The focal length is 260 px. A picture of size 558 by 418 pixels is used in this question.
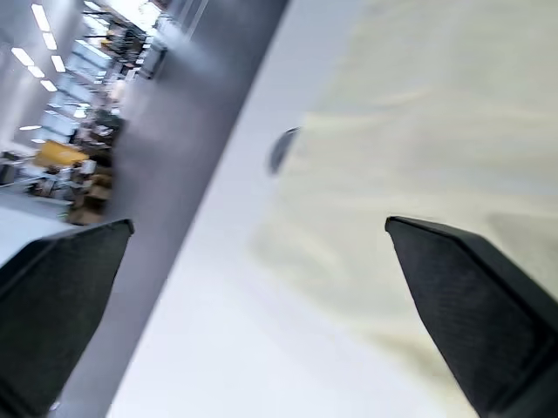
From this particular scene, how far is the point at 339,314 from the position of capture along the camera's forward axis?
0.605 feet

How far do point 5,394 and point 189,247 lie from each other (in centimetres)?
38.4

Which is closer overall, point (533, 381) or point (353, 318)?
point (533, 381)

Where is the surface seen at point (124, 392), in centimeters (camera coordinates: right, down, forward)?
(-24.3, 27.2, 41.7)

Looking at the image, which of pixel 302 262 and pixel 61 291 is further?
pixel 302 262

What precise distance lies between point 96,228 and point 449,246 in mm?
98

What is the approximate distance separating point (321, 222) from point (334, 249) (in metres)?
0.031

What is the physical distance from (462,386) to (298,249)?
0.583 feet

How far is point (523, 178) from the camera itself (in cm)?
13.4

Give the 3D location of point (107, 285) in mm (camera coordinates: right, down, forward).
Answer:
(-54, 20, 84)

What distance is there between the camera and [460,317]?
0.063 m

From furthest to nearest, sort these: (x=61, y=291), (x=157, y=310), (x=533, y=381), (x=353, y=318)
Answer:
(x=157, y=310) → (x=353, y=318) → (x=61, y=291) → (x=533, y=381)

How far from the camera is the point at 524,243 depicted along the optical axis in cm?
12.6

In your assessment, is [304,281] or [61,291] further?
[304,281]

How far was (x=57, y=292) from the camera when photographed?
0.209 ft

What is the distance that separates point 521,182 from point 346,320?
0.126 metres

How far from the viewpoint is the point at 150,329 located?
0.423 metres

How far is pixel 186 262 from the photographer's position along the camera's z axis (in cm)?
41.1

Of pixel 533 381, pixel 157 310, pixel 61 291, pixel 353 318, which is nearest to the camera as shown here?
pixel 533 381

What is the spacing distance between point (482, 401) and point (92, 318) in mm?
100

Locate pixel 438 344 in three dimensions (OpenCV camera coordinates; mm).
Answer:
(44, 34, 72)

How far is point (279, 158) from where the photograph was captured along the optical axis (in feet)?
1.045

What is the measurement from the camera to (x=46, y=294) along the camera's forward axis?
6.0 centimetres
